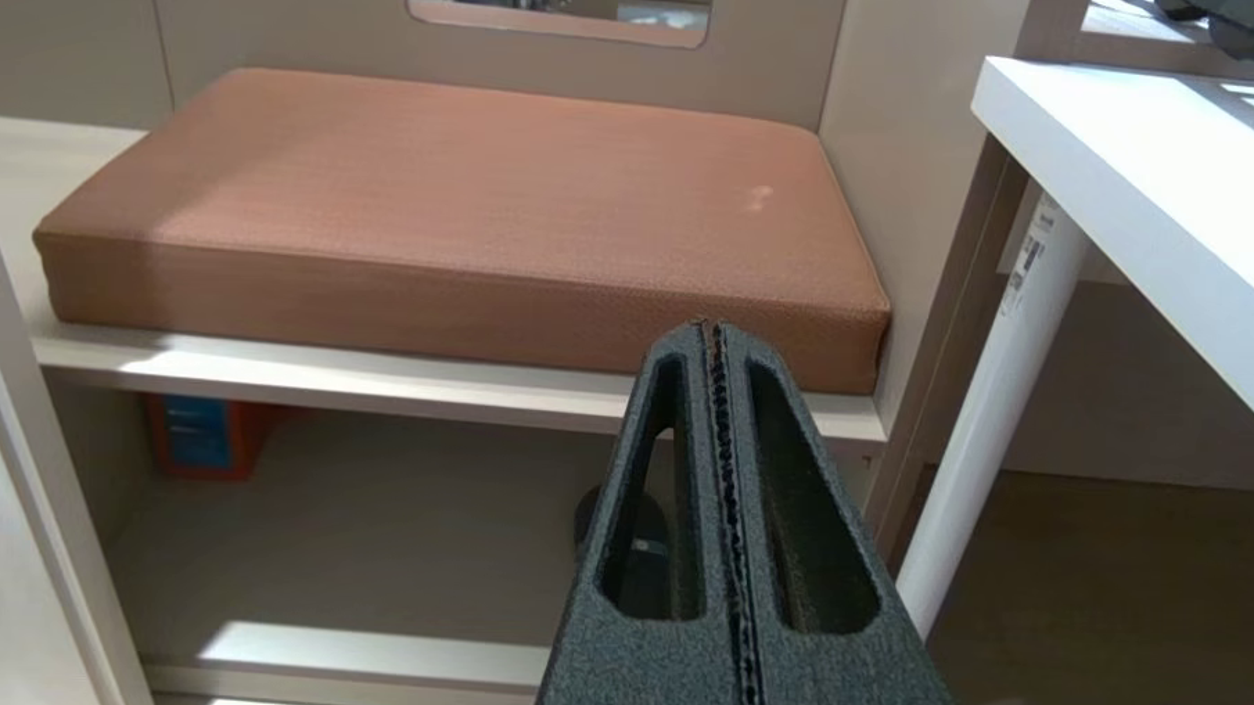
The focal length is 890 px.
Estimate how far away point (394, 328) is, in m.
0.733
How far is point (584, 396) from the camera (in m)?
0.728
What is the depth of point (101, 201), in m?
0.723
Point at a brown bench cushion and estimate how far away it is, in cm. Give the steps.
Pixel: (480, 225)
Endpoints: (81, 187), (869, 261)
Span in the image = √((869 - 81)² + (261 - 187)²) = 791 px
Actual span ≈ 67.4 cm
Depth = focal length · actual span / span in the image = 890 · 67.4 / 791 = 75.8 cm
